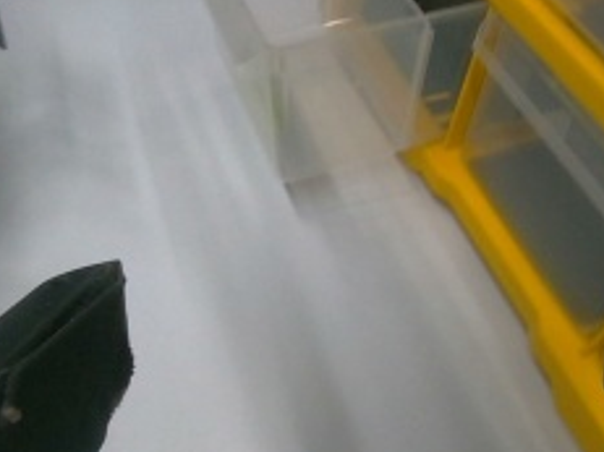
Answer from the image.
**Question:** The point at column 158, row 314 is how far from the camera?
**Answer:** Roughly 26.1 centimetres

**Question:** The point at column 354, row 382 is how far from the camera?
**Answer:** Roughly 24.3 centimetres

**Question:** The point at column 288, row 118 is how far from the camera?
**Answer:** Roughly 24.5 centimetres

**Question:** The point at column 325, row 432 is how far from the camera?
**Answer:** Roughly 23.0 centimetres

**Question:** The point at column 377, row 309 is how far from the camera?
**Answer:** Roughly 26.5 centimetres

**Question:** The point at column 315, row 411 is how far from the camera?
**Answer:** Roughly 23.5 centimetres

